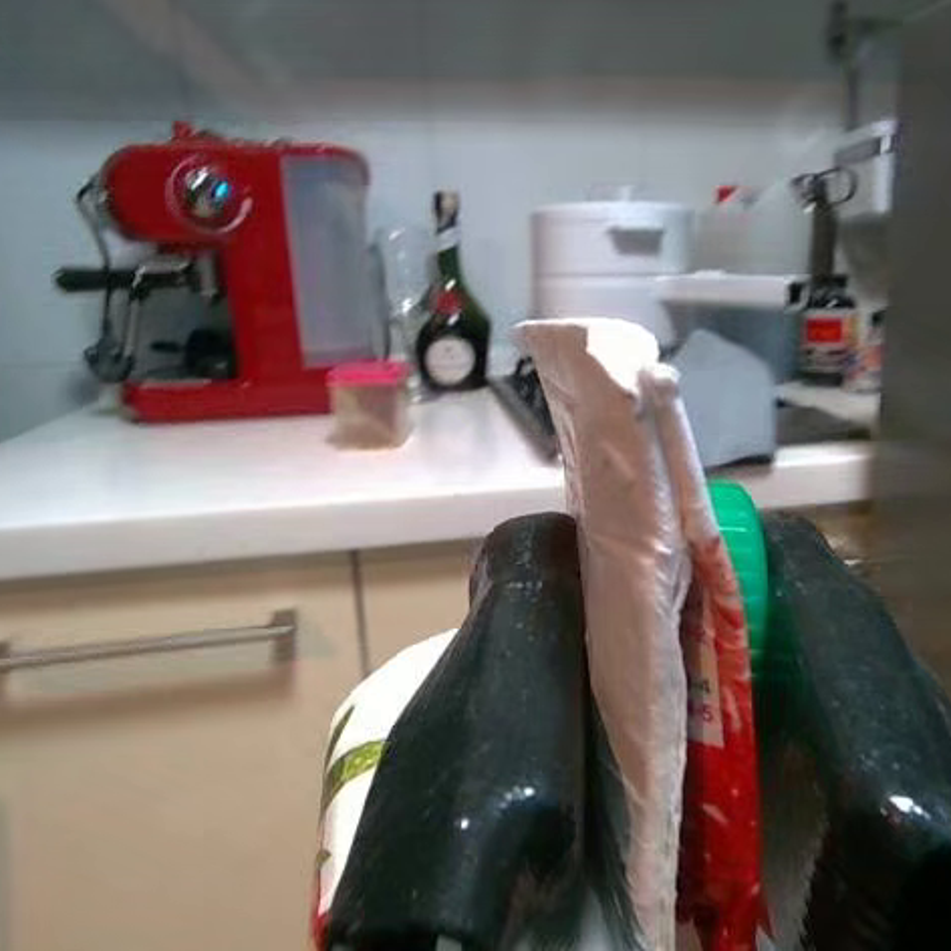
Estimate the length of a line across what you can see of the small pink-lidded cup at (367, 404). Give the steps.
True span ≈ 6.8 cm
Edge pixels: (330, 406), (410, 403)
Apparent span = sqrt((410 - 330)^2 + (406 - 403)^2) = 80 px
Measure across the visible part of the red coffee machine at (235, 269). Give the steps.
True span ≈ 33.3 cm
Edge pixels: (53, 280), (377, 261)
Apparent span = sqrt((377 - 53)^2 + (280 - 261)^2) = 325 px
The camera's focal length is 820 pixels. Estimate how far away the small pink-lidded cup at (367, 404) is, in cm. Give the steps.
Depth = focal length * true span / apparent span = 820 * 6.8 / 80 = 69.7 cm
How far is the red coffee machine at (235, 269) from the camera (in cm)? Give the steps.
Depth = focal length * true span / apparent span = 820 * 33.3 / 325 = 84.0 cm
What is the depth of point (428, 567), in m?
0.586
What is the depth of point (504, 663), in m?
0.063
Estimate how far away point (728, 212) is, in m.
0.999
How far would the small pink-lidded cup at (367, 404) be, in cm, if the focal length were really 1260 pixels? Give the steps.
Depth = focal length * true span / apparent span = 1260 * 6.8 / 80 = 107.1 cm
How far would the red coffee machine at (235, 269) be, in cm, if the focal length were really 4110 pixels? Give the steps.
Depth = focal length * true span / apparent span = 4110 * 33.3 / 325 = 421.1 cm
